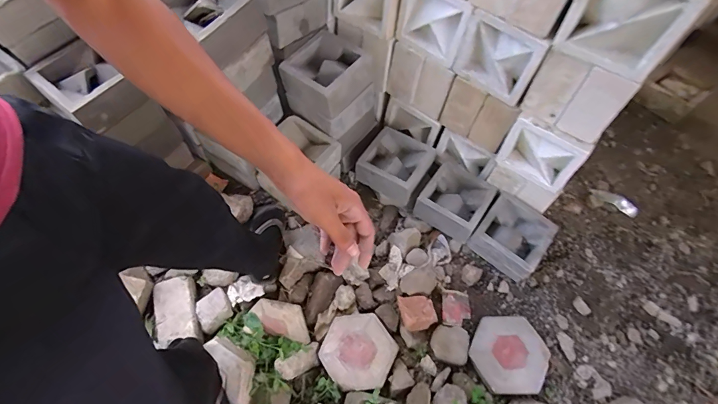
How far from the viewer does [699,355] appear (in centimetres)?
115.0

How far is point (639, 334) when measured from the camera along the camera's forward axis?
1.176 m

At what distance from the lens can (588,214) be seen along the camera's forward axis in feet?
4.481

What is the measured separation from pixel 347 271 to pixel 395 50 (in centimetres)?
68.5

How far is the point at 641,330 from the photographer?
3.893 feet

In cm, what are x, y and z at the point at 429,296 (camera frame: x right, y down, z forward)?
(21.5, 28.8, 117.1)

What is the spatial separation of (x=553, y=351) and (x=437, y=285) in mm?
373

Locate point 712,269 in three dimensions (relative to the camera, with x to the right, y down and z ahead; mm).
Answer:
(1192, 227, 1297)

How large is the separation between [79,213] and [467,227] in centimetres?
101.3

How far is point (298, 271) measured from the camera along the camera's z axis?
1200mm

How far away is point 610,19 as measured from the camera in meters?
0.777

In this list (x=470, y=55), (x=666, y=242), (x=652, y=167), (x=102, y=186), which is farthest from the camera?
(x=652, y=167)

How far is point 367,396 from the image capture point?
3.335 ft

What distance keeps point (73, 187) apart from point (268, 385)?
0.751 meters

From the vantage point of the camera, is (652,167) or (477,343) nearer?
(477,343)

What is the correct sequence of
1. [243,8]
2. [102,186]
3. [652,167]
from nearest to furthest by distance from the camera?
[102,186] < [243,8] < [652,167]

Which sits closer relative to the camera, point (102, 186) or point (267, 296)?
point (102, 186)

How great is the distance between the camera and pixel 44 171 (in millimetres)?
445

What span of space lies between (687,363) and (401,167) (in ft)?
3.372

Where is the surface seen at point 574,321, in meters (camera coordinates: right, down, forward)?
(0.654, 0.363, 1.165)

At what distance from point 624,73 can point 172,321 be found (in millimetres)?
1275

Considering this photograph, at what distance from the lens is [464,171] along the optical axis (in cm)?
133.0
